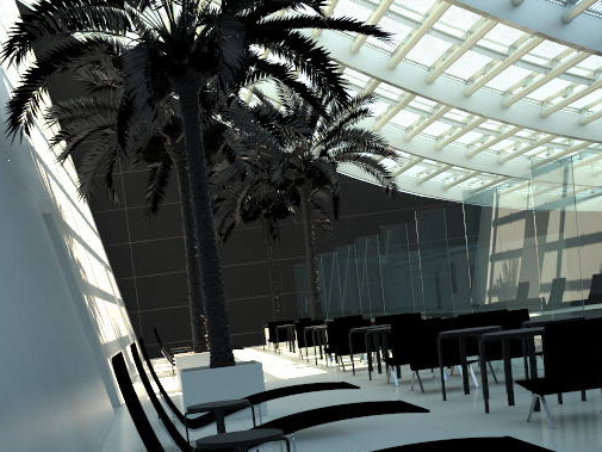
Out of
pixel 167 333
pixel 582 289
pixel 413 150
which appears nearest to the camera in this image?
pixel 582 289

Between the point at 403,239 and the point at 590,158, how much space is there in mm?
9062

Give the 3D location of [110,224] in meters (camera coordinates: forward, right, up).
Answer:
(37.39, -6.80, 0.07)

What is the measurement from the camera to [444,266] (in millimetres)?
18727

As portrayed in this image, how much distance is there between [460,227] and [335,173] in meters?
7.50

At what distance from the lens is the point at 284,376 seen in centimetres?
1938

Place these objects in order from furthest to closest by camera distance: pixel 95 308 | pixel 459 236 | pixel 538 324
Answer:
pixel 95 308 → pixel 459 236 → pixel 538 324

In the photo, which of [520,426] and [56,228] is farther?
[56,228]

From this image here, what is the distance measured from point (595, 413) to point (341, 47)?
17489 millimetres

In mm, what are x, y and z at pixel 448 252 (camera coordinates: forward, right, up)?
(18726, 2558, -495)

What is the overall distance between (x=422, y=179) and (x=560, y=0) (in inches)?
687

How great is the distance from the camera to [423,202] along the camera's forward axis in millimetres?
38937

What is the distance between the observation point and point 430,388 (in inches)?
539

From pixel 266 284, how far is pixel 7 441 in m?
32.0

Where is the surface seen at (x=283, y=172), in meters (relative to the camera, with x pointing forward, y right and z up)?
(24.70, -0.43, 1.19)

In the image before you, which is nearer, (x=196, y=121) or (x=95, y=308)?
(x=196, y=121)

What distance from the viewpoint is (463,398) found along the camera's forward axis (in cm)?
1193

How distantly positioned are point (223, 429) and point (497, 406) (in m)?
3.48

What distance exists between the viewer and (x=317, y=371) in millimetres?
19637

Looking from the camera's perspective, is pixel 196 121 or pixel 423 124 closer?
pixel 196 121

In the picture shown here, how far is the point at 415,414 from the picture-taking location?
1091 centimetres

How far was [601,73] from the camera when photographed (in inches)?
927

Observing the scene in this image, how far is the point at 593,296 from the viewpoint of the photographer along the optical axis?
504 inches
